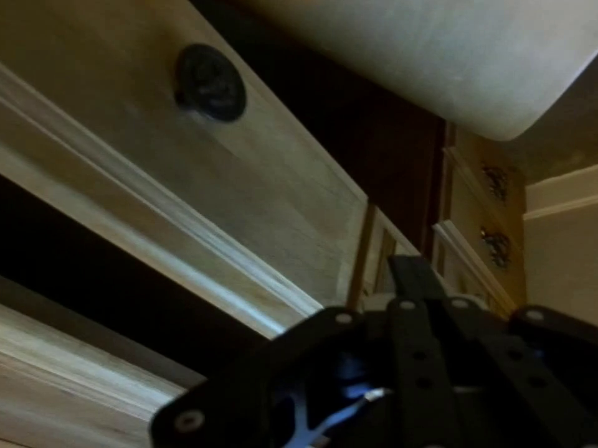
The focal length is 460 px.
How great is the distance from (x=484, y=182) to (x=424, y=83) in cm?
37.8

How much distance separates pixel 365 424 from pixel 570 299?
3.038 feet

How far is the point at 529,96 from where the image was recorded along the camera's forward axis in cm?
39.0

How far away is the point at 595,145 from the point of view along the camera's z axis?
2.949ft

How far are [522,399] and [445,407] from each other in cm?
1.6

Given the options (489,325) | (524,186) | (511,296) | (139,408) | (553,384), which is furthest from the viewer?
(524,186)

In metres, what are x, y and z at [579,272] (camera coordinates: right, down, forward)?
(0.552, 0.095, 0.868)

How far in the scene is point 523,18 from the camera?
1.135ft

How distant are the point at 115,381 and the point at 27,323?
2.10 inches

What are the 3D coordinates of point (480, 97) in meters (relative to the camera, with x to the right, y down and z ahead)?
(0.166, -0.116, 0.408)

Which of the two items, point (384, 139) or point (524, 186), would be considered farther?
point (524, 186)

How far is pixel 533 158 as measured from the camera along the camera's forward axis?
95.6cm

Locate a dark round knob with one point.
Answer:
(210, 82)

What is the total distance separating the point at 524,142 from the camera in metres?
0.929

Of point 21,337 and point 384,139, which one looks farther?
point 384,139

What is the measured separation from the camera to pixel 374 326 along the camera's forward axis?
124mm

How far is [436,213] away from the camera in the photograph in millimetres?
604

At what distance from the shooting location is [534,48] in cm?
35.9
